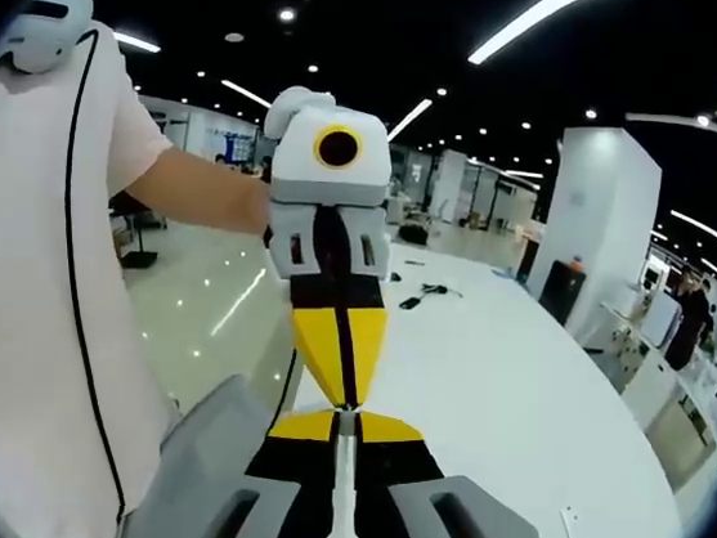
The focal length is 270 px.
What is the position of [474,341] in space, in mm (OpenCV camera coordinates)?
(396, 242, 843)

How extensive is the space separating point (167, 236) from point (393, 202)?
4.494 meters

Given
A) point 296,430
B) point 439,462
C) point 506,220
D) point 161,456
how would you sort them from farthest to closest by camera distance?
point 506,220
point 439,462
point 161,456
point 296,430

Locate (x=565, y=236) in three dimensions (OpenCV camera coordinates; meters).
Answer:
(2.400, -0.411, 2.466)

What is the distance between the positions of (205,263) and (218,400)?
3.572 m

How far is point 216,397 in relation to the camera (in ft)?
1.039

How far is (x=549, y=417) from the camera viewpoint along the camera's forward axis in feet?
1.739

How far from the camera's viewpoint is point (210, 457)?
25.6 centimetres

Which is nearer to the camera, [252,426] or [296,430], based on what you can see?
[296,430]

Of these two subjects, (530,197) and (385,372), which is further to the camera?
(530,197)

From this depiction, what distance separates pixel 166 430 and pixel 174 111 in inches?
260.61

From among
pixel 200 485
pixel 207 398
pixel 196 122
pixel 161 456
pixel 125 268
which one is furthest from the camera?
pixel 196 122

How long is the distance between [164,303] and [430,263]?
257.1 cm

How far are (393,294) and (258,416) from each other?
768 millimetres

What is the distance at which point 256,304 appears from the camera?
2.707 metres

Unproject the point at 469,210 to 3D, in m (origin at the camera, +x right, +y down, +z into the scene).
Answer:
(2.959, -1.579, 6.747)

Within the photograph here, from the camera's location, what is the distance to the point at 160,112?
3914 mm

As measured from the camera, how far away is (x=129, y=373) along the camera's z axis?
0.585ft

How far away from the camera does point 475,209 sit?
667.7cm

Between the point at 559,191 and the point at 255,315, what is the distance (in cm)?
384.4

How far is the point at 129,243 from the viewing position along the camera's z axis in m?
3.026

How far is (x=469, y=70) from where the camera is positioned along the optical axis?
8.427ft

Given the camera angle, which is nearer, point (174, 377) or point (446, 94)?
point (174, 377)
